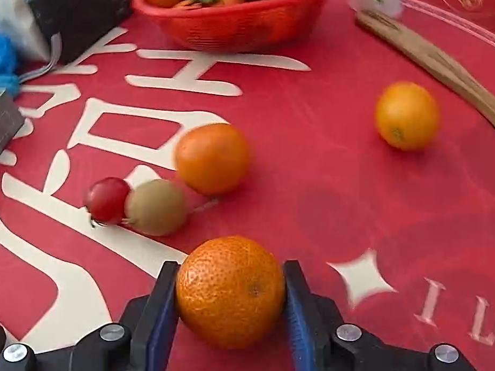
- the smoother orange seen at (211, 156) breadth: 3.3 centimeters
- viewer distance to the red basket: 19.8 centimeters
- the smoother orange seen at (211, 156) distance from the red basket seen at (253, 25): 11.3 centimeters
